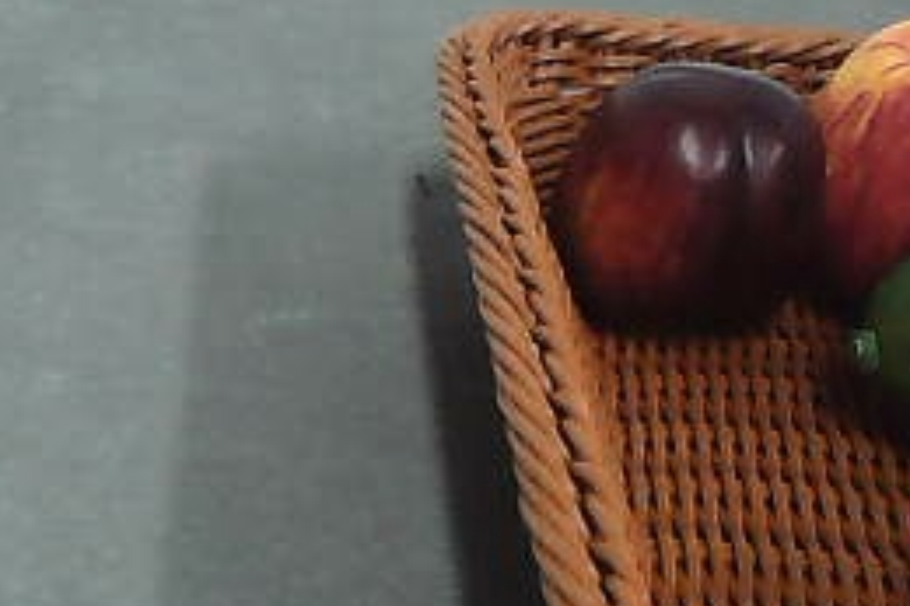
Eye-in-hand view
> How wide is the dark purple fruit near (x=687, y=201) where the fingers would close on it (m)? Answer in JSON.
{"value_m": 0.061}
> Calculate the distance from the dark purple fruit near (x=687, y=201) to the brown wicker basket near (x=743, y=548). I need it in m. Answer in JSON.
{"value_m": 0.085}
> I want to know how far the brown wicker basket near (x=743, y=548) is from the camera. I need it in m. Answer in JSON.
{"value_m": 0.324}
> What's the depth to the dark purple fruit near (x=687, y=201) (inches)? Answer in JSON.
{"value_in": 14.3}
